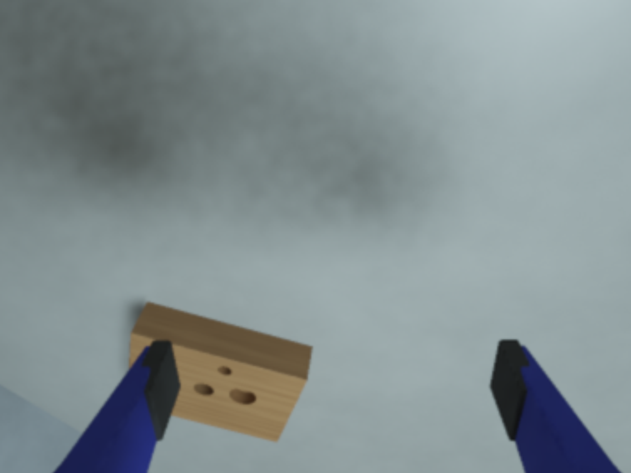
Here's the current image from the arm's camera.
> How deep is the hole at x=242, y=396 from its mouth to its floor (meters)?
0.009
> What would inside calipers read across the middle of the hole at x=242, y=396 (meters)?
0.017
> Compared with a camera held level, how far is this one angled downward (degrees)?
49
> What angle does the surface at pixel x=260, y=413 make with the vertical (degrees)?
90
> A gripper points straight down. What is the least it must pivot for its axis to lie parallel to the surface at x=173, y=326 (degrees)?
0
